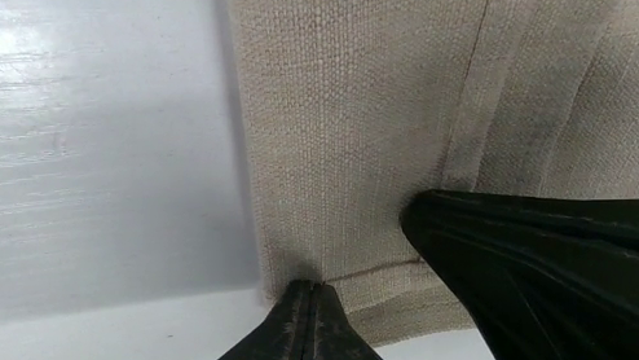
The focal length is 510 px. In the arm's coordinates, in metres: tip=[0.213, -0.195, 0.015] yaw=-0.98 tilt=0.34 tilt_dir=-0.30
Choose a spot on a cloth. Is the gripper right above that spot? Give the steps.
Cloth: pixel (542, 57)
Going straight down, the gripper lands at: (308, 279)
Gap right in the image ≈ 0.060 m
Gap up in the image ≈ 0.062 m
Image right, in the arm's axes = (cos(yaw), sin(yaw)) = (cos(-0.98), sin(-0.98)) = (0.557, -0.830)
Image up, in the arm's axes = (-sin(yaw), cos(yaw)) = (0.830, 0.557)
Move = gap right × image right + gap up × image up = 0.060 × (0.557, -0.830) + 0.062 × (0.830, 0.557) = (0.085, -0.015) m
New position = tip + move = (0.213, -0.195) + (0.085, -0.015) = (0.298, -0.210) m
Length of the move = √(0.085² + (-0.015)²) = 0.086 m
Lined up (within 0.02 m)? 0.086 ≥ 0.02, so no
